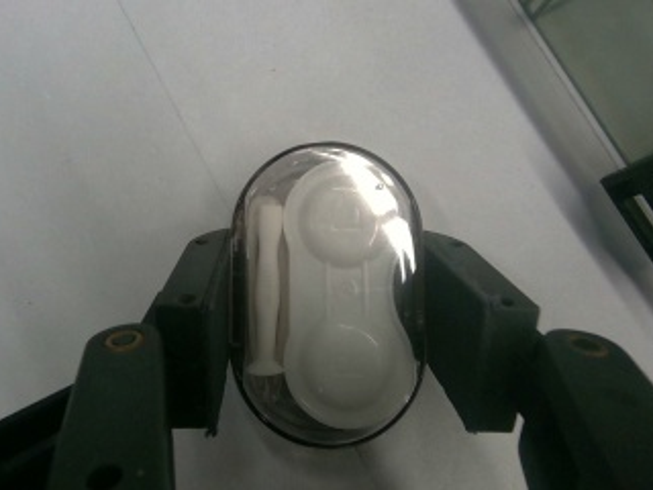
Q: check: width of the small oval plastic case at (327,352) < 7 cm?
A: yes
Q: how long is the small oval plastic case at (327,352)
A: About 5.6 cm.
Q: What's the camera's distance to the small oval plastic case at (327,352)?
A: Its depth is about 7.9 cm.
